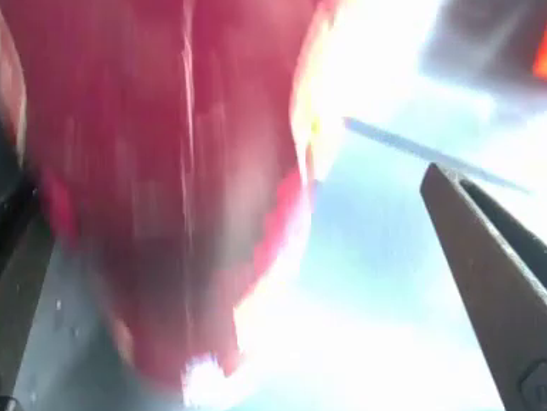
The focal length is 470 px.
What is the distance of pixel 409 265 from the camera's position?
227 millimetres

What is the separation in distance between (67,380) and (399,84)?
0.249 meters

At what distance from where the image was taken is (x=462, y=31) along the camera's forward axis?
1.119 feet

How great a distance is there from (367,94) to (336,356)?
16.3 centimetres

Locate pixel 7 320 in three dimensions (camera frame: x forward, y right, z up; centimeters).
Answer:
(8.2, -5.0, -2.2)

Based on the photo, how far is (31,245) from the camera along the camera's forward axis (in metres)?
0.093

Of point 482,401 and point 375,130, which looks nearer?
point 482,401

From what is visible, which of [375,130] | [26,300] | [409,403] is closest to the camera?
[26,300]

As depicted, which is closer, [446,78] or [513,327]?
[513,327]

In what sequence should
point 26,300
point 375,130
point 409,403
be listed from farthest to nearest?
point 375,130, point 409,403, point 26,300

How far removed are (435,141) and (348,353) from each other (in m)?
0.141

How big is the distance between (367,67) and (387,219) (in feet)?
0.376

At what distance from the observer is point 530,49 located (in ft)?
1.129

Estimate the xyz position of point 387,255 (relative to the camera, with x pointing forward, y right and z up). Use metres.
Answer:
(0.228, 0.053, -0.023)

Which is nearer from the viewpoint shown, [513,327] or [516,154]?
[513,327]

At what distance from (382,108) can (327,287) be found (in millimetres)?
126

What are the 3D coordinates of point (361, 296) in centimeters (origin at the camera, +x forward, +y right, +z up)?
(21.2, 3.8, -4.0)

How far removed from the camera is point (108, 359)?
0.580 feet

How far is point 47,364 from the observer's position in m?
0.158

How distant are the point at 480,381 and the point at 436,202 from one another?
116 millimetres

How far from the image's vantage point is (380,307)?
0.211 metres

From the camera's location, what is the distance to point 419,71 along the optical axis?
1.020 ft

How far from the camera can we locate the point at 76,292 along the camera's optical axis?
16.1 centimetres
